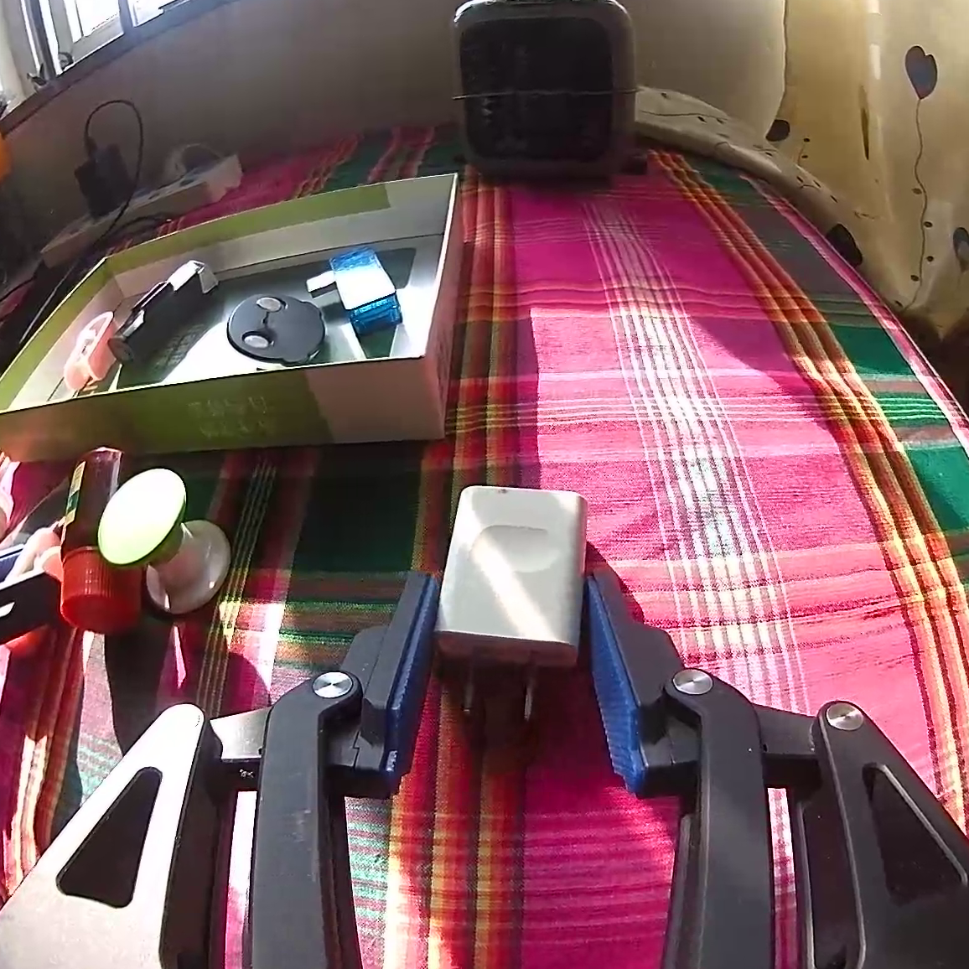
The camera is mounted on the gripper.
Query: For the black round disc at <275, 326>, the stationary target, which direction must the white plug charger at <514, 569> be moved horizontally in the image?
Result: Left.
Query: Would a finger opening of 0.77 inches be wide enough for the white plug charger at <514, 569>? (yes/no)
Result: No.
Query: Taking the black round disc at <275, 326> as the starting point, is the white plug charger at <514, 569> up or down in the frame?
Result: Down.
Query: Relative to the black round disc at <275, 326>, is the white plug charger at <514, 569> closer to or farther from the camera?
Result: Closer.
